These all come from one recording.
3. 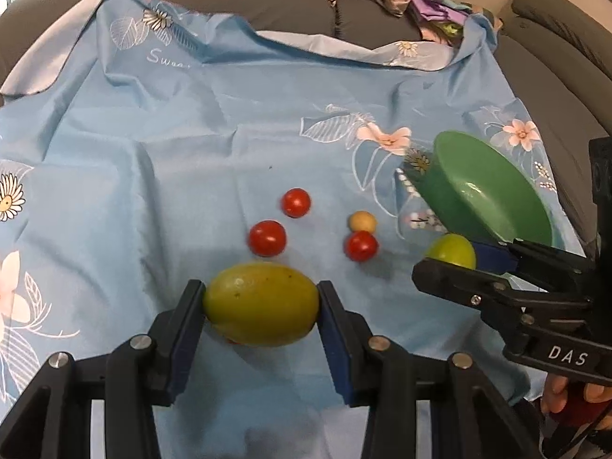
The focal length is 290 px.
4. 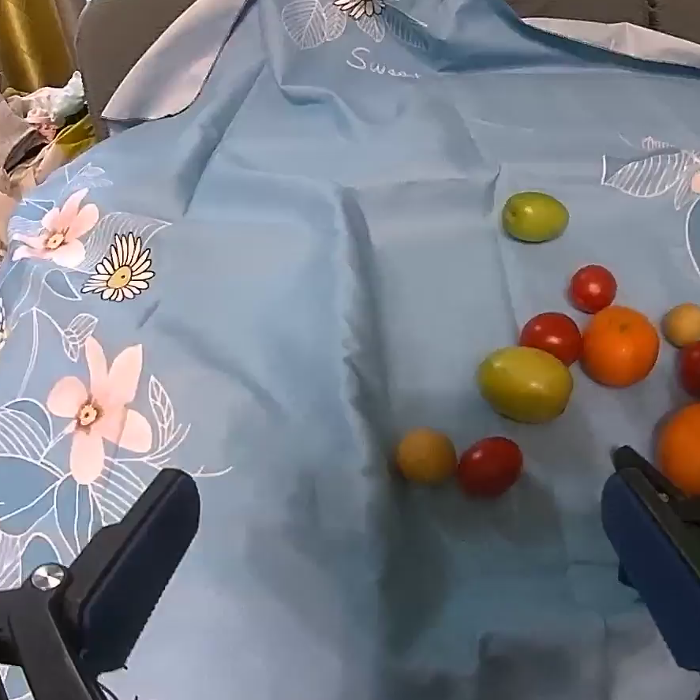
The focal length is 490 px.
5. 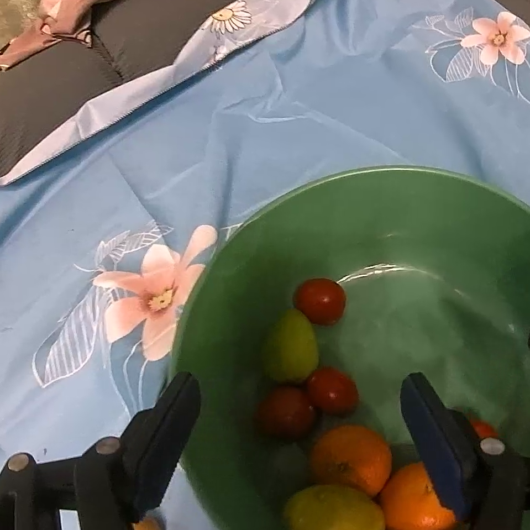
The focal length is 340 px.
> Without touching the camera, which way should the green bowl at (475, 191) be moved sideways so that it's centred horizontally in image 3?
left
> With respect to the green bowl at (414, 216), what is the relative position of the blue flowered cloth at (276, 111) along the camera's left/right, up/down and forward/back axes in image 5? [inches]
4 left / 6 up / 6 forward
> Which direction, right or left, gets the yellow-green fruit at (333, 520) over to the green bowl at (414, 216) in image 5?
right
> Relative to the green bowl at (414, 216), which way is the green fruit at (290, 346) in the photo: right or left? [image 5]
left
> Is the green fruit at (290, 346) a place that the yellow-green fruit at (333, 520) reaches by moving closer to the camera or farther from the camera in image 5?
farther
